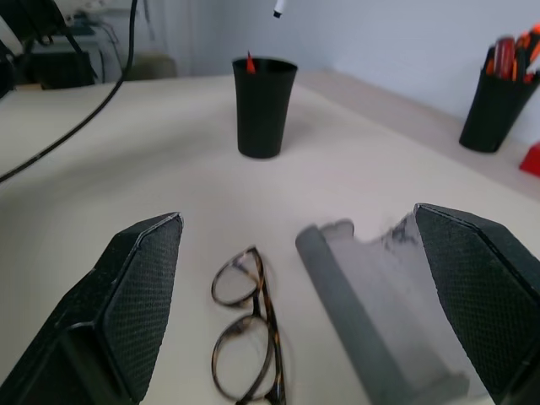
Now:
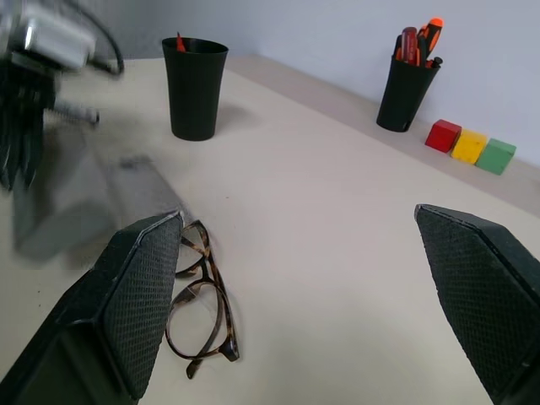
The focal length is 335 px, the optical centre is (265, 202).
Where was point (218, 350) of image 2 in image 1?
[265, 396]
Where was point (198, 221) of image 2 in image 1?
[254, 247]
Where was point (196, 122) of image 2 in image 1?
[260, 141]
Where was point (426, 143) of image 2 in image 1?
[521, 166]
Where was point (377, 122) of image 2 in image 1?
[460, 142]
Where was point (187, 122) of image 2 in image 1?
[252, 141]
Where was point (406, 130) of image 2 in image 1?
[495, 151]
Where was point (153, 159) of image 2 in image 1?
[217, 177]
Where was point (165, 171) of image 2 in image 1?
[228, 191]
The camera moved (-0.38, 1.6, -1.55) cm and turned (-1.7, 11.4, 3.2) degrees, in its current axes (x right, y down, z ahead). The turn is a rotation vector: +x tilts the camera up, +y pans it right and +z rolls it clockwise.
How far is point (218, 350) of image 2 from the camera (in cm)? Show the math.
Match in image 1: (265, 396)
Lens distortion: small
Without the rotation = (265, 396) rotated by (1.7, -11.4, -3.2) degrees = (209, 388)
Parallax in y = 388 - 350 = 38 px
Pixels from centre = 388 - 202 = 186 px
Depth = (focal length · move down - pixels from centre · move ahead) / parallax = (335 · 1.6 - 186 · (-1.55)) / 38 = (536 - (-288.3)) / 38 = 824.3 / 38 = 21.7 cm
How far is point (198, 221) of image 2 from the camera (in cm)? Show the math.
Match in image 1: (254, 247)
Lens distortion: small
Without the rotation = (254, 247) rotated by (1.7, -11.4, -3.2) degrees = (188, 240)
Parallax in y = 240 - 221 = 19 px
Pixels from centre = 240 - 202 = 38 px
Depth = (focal length · move down - pixels from centre · move ahead) / parallax = (335 · 1.6 - 38 · (-1.55)) / 19 = (536 - (-58.9)) / 19 = 594.9 / 19 = 31.3 cm
